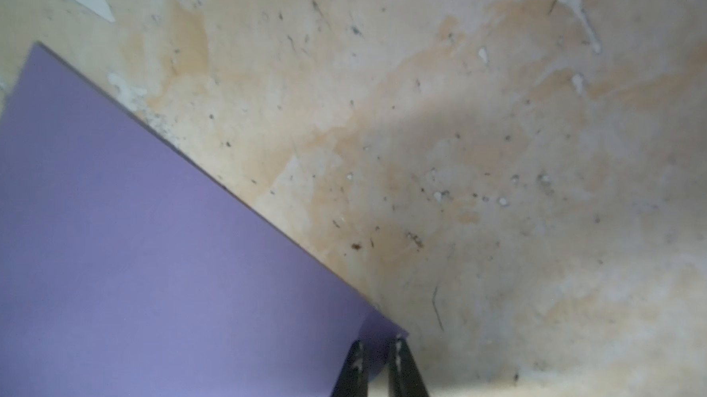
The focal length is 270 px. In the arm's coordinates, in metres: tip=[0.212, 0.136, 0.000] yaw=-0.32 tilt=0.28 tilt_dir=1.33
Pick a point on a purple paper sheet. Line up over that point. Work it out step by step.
Purple paper sheet: pixel (167, 328)
Going straight down, the gripper lands at: (372, 354)
Gap right in the image ~ -0.069 m
Gap up in the image ~ 0.012 m
Image right, in the arm's axes = (cos(yaw), sin(yaw)) = (cos(-0.32), sin(-0.32)) = (0.949, -0.315)
Image up, in the arm's axes = (-sin(yaw), cos(yaw)) = (0.315, 0.949)
Move = gap right * image right + gap up * image up = -0.069 * (0.949, -0.315) + 0.012 * (0.315, 0.949) = (-0.062, 0.033) m
New position = tip + move = (0.212, 0.136) + (-0.062, 0.033) = (0.150, 0.169) m
Length of the move = sqrt((-0.062)**2 + 0.033**2) = 0.070 m
Lined up already (within 0.02 m)? 0.070 >= 0.02, so no
